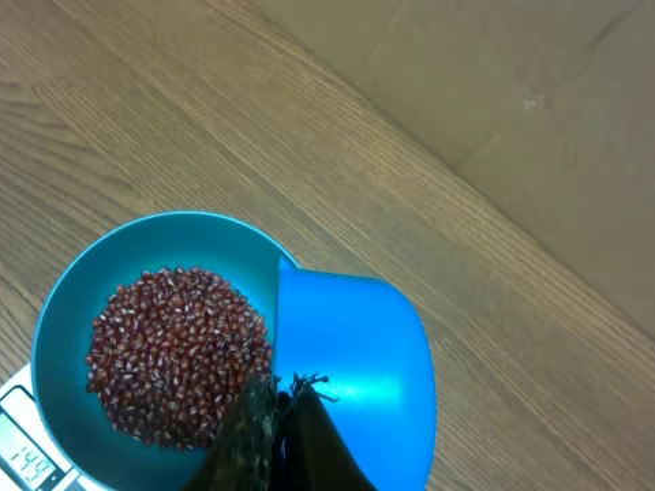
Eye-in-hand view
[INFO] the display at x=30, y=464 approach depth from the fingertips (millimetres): 129
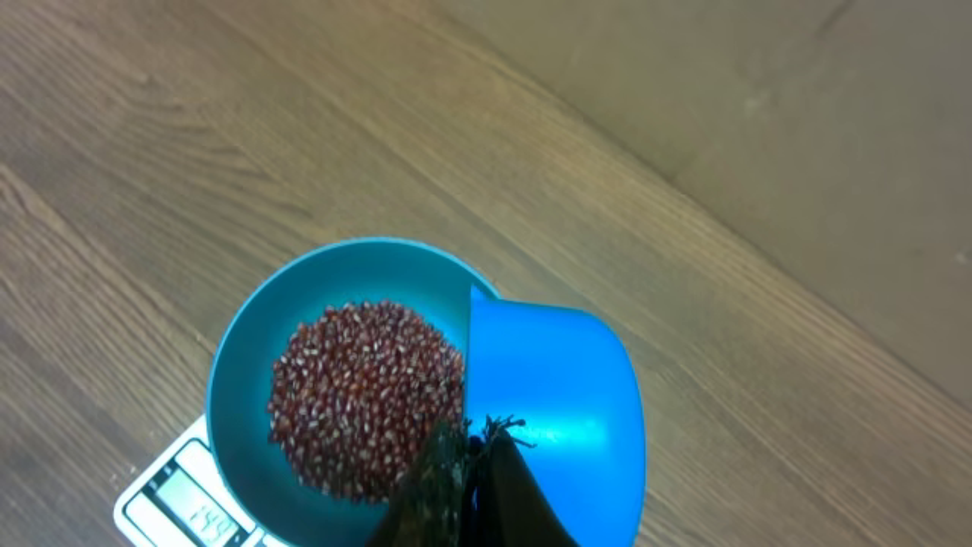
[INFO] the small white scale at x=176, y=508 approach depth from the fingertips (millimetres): 134
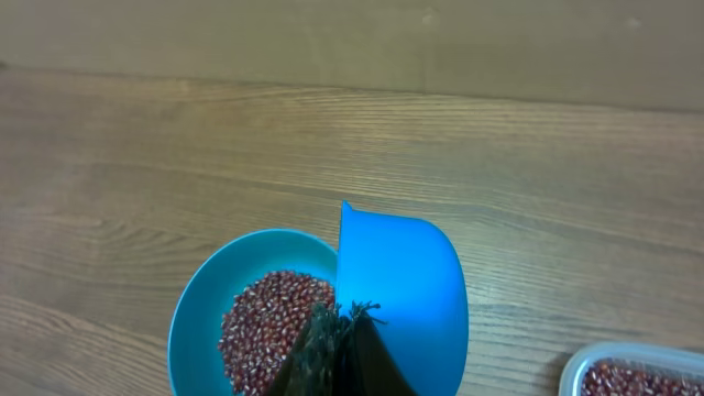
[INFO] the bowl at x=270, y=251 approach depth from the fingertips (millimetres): 215
